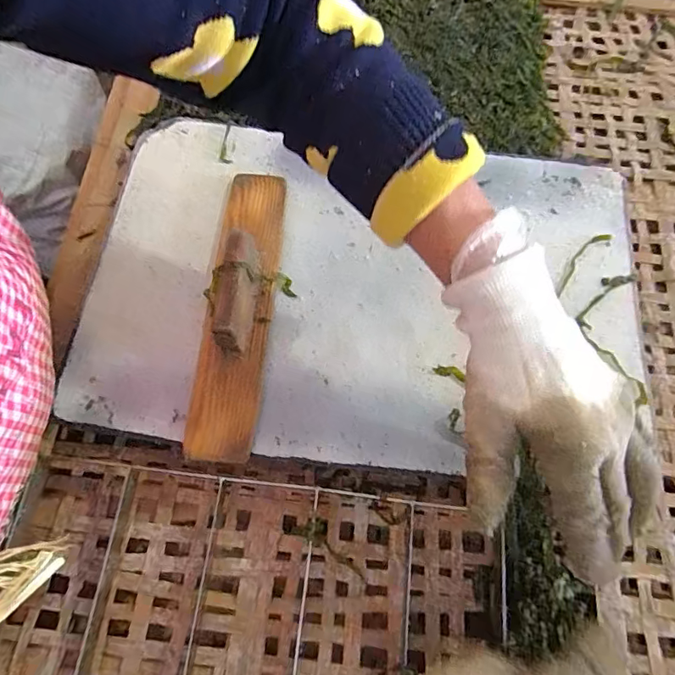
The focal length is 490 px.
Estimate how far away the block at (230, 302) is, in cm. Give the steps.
Edges: (262, 175), (215, 462)
Physical size ≈ 20.9 cm
Size in the image = √((262 − 215)² + (462 − 175)²) = 291 px
Depth = focal length × physical size ÷ size in the image = 490 × 20.9 ÷ 291 = 35.2 cm
